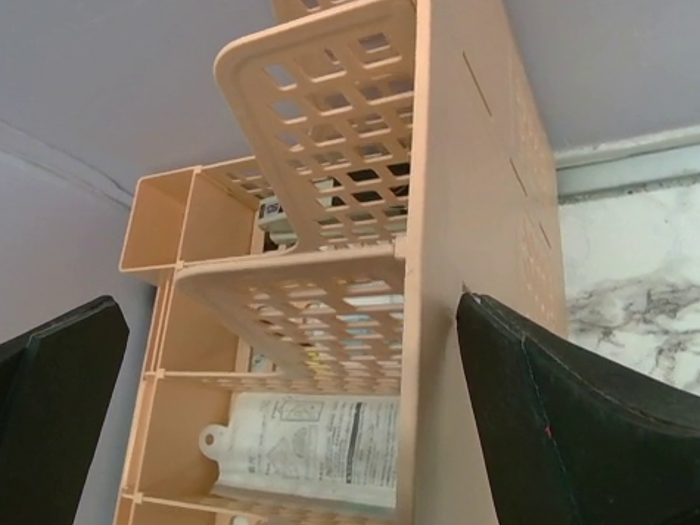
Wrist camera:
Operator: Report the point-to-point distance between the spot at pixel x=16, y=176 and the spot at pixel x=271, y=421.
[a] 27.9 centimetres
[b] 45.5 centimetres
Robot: [a] 27.9 centimetres
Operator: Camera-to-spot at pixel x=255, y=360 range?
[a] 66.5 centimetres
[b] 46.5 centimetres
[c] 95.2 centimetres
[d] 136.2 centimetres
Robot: [b] 46.5 centimetres
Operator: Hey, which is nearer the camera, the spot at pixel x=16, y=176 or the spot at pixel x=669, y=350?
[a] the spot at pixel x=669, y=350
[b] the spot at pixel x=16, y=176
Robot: [a] the spot at pixel x=669, y=350
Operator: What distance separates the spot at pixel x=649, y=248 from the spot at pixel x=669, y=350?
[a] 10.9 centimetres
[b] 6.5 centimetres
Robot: [b] 6.5 centimetres
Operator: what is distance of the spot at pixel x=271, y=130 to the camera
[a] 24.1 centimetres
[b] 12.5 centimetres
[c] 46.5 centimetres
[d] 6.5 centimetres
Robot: [a] 24.1 centimetres
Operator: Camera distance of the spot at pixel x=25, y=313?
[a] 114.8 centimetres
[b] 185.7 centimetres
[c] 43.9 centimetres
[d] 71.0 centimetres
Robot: [c] 43.9 centimetres
